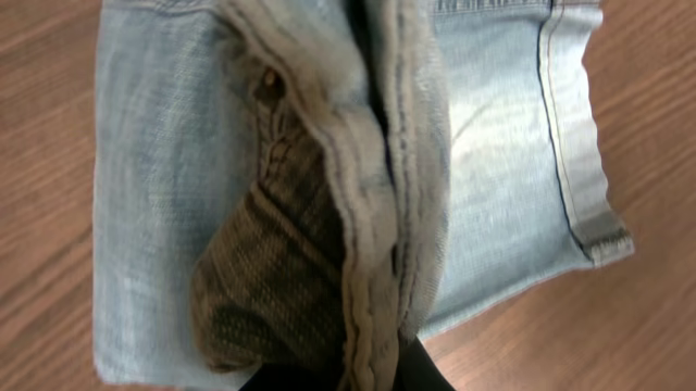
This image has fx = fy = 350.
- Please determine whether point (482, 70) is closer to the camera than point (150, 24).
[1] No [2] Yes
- 1
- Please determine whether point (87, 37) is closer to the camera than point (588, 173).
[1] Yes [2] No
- 1
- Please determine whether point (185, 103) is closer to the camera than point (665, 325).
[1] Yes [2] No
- 1
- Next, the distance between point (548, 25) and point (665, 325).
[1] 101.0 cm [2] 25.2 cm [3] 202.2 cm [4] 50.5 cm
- 2
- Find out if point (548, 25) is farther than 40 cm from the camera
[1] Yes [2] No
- 2
